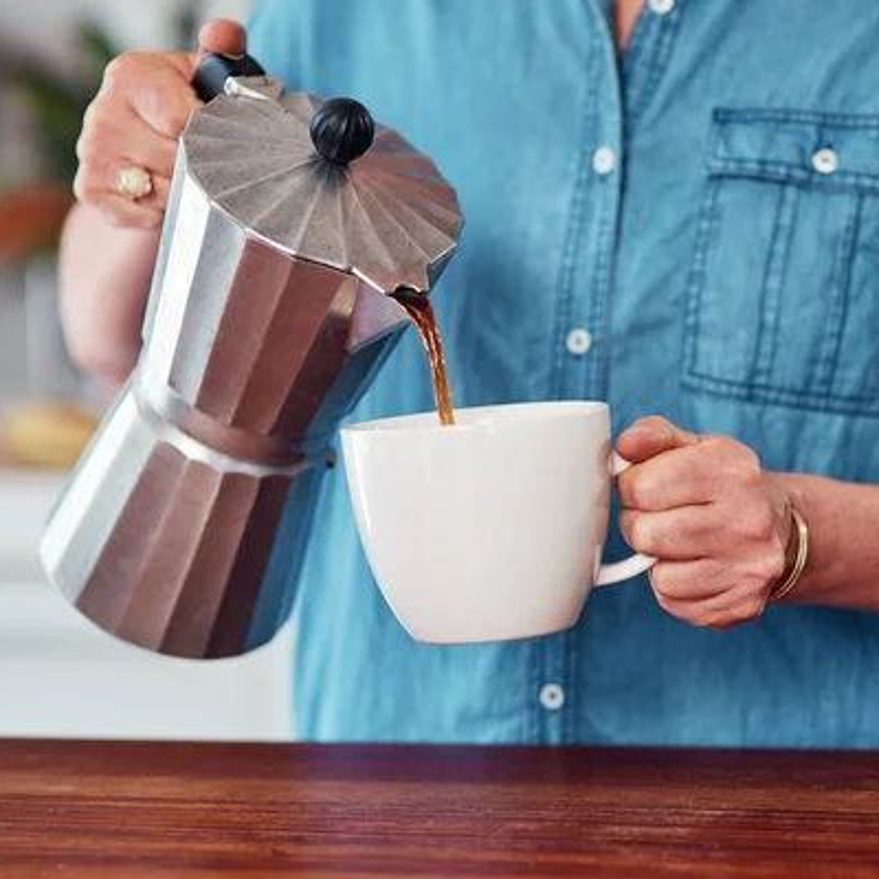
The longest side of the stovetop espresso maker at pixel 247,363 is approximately 8.3 in.
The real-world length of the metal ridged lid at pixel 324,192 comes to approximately 4.0 in.
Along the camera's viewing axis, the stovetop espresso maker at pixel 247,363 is 38.1 in out.
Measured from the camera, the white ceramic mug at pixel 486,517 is 37.0 in away.
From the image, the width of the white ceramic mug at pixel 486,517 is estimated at 4.1 in.
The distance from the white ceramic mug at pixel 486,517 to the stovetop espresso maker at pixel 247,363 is 4.1 in.
